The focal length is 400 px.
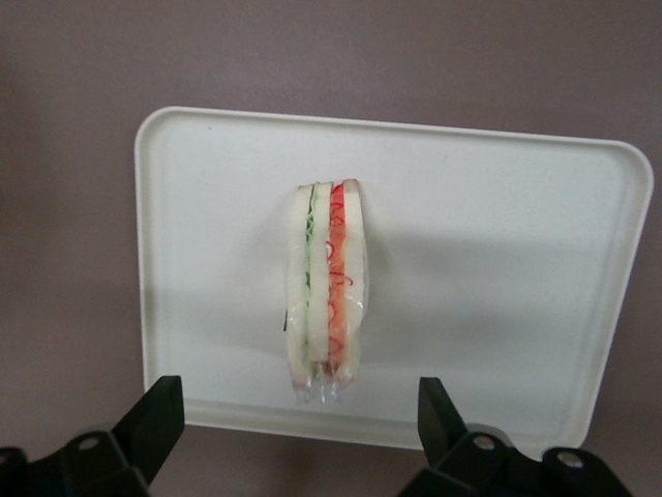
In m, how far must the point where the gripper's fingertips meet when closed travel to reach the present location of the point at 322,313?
0.09

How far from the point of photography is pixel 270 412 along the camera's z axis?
1.167 feet

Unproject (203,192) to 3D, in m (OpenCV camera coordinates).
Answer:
(-0.102, -0.048, 0.314)

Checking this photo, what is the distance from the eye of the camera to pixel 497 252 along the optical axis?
1.016 feet

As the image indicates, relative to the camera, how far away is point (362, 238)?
0.27 m

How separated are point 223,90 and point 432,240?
0.19 m

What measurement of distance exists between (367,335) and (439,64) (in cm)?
21.3

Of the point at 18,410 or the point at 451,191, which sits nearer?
the point at 451,191

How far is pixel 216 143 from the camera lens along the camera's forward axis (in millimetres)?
304

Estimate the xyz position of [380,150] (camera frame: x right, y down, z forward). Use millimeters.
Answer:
(34, -77, 298)

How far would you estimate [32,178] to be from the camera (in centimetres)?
32.2

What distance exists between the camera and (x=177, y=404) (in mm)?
146

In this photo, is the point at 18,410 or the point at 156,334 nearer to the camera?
the point at 156,334

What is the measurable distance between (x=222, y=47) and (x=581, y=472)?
0.31 m

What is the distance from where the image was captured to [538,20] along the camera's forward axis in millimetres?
272

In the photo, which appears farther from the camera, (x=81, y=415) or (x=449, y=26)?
(x=81, y=415)

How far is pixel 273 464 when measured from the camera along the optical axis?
370 millimetres

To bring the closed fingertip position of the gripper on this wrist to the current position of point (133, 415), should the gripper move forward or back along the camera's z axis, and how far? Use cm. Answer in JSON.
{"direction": "back", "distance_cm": 4.5}

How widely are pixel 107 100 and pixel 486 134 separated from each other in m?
0.28

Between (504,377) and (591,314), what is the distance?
0.09 meters

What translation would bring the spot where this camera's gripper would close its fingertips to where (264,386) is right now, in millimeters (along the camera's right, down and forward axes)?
(-49, 64, 187)

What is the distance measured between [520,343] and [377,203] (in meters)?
0.16

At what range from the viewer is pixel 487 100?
0.937 feet

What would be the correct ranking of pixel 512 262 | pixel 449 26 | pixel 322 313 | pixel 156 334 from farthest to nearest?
1. pixel 156 334
2. pixel 512 262
3. pixel 449 26
4. pixel 322 313

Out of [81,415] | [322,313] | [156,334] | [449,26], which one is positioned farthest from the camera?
[81,415]

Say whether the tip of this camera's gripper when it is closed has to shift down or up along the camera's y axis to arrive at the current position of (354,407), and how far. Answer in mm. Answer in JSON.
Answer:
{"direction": "down", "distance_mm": 81}

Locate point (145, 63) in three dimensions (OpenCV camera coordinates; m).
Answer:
(-0.140, -0.141, 0.296)
